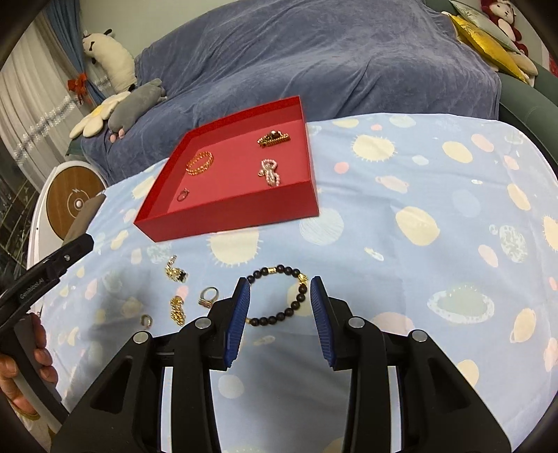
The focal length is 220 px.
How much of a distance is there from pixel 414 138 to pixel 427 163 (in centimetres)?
6.2

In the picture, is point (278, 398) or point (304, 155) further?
point (304, 155)

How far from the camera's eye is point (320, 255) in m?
0.200

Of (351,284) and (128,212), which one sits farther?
(128,212)

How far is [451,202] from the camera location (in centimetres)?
18.3

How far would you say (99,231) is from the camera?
0.365 m

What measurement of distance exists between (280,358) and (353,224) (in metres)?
0.144

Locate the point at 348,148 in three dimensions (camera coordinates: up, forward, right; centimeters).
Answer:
(11.1, 28.1, 9.8)

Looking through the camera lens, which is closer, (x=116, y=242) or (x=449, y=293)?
(x=449, y=293)

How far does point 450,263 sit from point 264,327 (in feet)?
0.594

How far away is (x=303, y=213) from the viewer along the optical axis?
22.0 centimetres

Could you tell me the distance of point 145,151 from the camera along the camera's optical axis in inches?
34.29

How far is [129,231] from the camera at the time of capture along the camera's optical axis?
1.041ft

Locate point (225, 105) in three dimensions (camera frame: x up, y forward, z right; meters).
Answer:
(0.467, 0.717, -0.210)

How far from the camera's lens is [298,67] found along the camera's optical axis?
0.641 meters

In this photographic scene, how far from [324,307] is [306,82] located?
76.9 cm

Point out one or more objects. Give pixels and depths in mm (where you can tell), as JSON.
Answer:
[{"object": "chunky ring", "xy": [208, 296]}, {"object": "hoop earring", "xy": [146, 320]}, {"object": "dark bead bracelet", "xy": [289, 270]}, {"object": "gold chain", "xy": [178, 308]}, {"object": "red open box", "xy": [227, 219], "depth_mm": 231}]

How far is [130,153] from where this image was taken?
87.8cm
